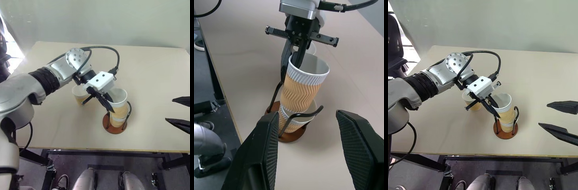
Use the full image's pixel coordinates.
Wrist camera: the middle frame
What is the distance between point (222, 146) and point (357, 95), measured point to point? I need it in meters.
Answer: Around 0.55 meters.
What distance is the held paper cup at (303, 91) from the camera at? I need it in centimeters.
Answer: Around 24 centimeters.
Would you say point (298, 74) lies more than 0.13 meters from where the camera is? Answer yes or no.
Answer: Yes.
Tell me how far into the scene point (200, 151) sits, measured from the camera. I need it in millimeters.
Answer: Around 516 millimeters.
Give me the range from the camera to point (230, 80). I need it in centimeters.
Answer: Around 39 centimeters.
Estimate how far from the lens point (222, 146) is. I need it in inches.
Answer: Around 25 inches.
